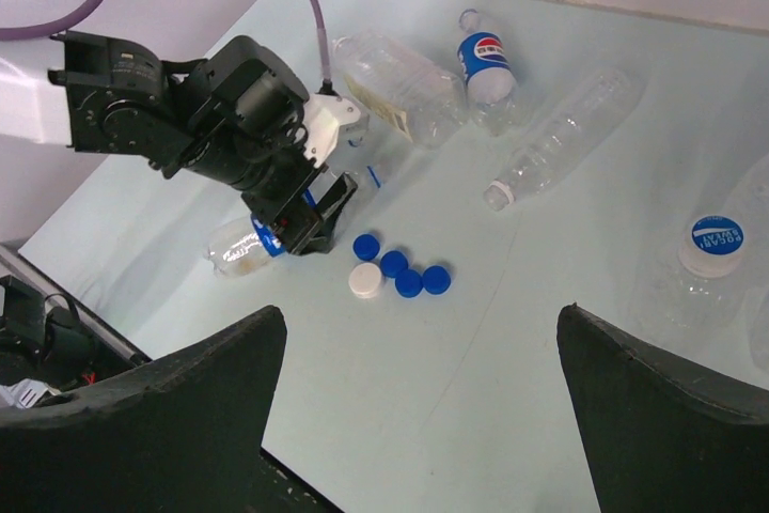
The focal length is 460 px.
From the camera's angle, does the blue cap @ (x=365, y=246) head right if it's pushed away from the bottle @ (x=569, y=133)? No
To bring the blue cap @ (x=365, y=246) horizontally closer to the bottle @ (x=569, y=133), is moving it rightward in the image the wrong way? No
